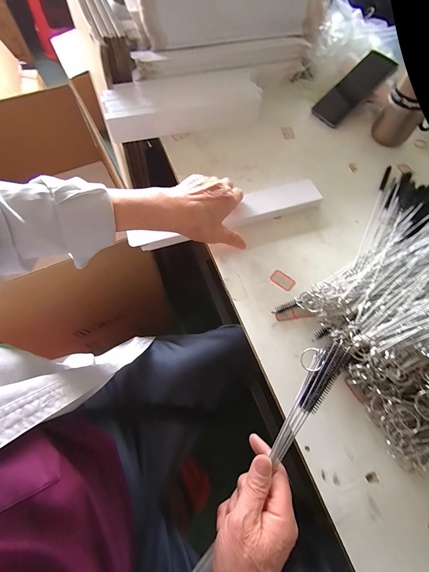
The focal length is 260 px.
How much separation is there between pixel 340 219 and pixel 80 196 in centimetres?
40.2

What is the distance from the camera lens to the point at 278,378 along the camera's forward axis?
0.345 m

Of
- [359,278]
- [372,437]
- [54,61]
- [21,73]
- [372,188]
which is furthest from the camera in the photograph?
[54,61]

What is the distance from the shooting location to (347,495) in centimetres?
29.0

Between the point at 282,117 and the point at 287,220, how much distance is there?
26.9cm

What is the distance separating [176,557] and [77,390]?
281mm

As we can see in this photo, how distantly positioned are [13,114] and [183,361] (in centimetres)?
85.4

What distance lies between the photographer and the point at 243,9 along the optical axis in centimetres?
48.8

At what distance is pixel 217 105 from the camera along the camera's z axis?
52.3 centimetres

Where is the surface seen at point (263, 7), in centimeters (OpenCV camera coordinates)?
(9.3, -52.2, 48.9)

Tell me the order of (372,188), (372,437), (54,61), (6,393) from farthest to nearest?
(54,61), (372,188), (372,437), (6,393)

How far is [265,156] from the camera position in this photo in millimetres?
512

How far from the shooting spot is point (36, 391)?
231 millimetres

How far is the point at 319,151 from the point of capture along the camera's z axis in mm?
527

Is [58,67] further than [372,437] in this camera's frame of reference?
Yes

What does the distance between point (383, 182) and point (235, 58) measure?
15.36 inches

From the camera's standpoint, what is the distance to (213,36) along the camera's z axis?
1.699ft

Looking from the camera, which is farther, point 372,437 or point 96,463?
point 372,437

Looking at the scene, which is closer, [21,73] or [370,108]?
[370,108]

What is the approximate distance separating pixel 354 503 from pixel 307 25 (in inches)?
32.94

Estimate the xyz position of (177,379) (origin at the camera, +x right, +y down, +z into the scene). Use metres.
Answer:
(-0.066, 0.166, 0.466)

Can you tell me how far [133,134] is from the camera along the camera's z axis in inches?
20.46

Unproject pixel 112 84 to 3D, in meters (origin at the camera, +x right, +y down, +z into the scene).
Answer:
(-0.205, -0.407, 0.527)
